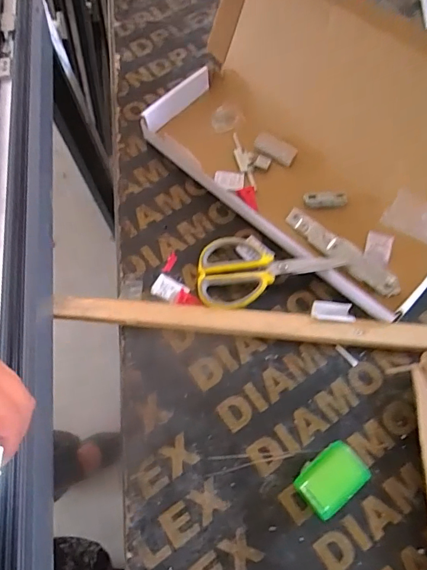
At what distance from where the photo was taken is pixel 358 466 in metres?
0.388

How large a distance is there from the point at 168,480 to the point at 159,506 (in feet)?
0.083

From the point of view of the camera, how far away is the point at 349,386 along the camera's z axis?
1.471ft

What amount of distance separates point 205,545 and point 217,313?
231 millimetres

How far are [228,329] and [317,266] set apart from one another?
0.122m

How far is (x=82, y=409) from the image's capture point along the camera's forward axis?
4.198ft

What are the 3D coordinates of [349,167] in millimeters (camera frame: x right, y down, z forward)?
(175, -151, 546)

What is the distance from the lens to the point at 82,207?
5.087ft

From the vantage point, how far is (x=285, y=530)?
0.394 metres

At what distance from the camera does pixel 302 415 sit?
437 millimetres

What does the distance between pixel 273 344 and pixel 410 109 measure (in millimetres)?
309

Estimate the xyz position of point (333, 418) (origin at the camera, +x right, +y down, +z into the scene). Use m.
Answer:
(0.126, 0.141, 0.436)

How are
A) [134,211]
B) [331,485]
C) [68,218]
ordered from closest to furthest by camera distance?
1. [331,485]
2. [134,211]
3. [68,218]

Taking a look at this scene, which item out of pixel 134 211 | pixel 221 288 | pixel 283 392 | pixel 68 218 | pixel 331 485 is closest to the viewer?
pixel 331 485

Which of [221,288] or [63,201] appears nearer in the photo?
[221,288]

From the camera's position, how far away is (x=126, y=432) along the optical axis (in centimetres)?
43.2

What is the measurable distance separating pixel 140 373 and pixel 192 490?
132 mm

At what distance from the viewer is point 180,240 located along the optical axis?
52.9 cm

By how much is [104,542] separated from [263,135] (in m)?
1.041

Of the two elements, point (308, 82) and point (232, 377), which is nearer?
point (232, 377)

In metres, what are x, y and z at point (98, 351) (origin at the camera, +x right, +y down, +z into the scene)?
(-0.379, 0.220, 1.382)

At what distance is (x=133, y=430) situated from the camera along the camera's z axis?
0.432 m
